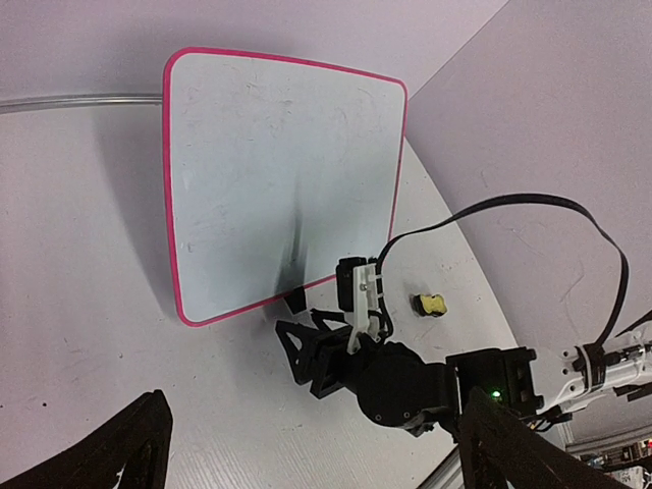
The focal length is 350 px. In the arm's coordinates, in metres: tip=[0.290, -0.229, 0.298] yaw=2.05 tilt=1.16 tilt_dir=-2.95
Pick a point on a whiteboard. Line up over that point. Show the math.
Whiteboard: pixel (281, 147)
Where the gripper would land: (164, 431)
Gap right in the picture ≈ 0.034 m
Gap up in the picture ≈ 0.270 m
Picture right, in the arm's axes = (cos(yaw), sin(yaw)) = (cos(2.05), sin(2.05)) = (-0.461, 0.887)
Picture up, in the arm's axes = (-sin(yaw), cos(yaw)) = (-0.887, -0.461)
Move = gap right · picture right + gap up · picture up = 0.034 · (-0.461, 0.887) + 0.270 · (-0.887, -0.461) = (-0.255, -0.094) m
Goal = tip + move = (0.290, -0.229) + (-0.255, -0.094) = (0.035, -0.323) m
Length of the move = √((-0.255)² + (-0.094)²) = 0.272 m
Already lined up (within 0.02 m)? 0.272 ≥ 0.02, so no
